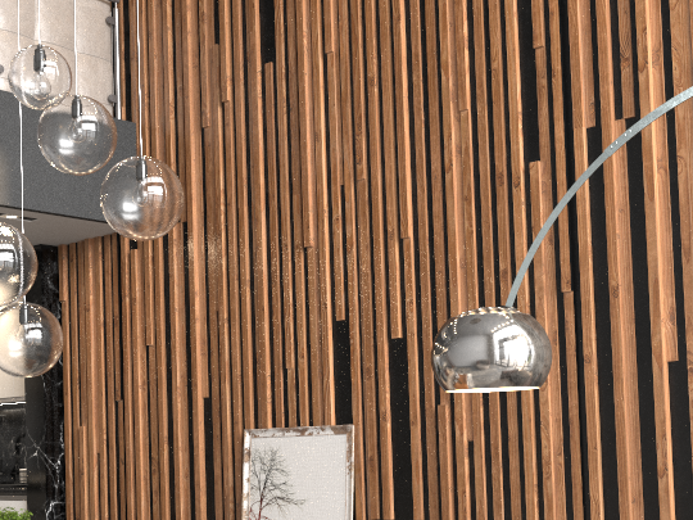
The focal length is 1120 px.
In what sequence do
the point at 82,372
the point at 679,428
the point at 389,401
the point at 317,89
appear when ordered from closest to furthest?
the point at 679,428, the point at 389,401, the point at 317,89, the point at 82,372

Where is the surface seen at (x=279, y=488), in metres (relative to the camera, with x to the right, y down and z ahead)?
(-0.34, 1.14, 5.51)

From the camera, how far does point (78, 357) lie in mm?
6755

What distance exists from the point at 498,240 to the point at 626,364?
31.4 inches

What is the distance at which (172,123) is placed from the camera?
6.36 meters

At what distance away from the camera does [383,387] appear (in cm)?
521

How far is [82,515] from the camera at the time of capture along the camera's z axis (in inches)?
257

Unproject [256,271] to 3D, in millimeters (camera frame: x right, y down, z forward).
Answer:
(-470, 64, 5836)

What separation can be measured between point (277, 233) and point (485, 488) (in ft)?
5.77

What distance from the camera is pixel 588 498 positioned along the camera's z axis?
452 centimetres

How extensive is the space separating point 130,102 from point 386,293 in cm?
226

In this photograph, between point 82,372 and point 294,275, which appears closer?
point 294,275

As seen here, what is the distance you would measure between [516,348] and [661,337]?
169 centimetres

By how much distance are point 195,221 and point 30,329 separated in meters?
2.78

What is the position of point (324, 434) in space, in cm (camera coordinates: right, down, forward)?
(-11, 85, 539)

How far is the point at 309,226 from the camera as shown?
5.58 meters

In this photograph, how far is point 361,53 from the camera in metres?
5.52

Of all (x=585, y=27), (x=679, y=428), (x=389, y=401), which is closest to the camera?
(x=679, y=428)

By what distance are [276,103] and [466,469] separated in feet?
7.12

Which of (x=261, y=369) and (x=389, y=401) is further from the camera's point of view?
(x=261, y=369)

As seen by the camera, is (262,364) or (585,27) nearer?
(585,27)

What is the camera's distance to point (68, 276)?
6.89 m

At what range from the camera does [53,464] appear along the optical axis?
21.9 ft
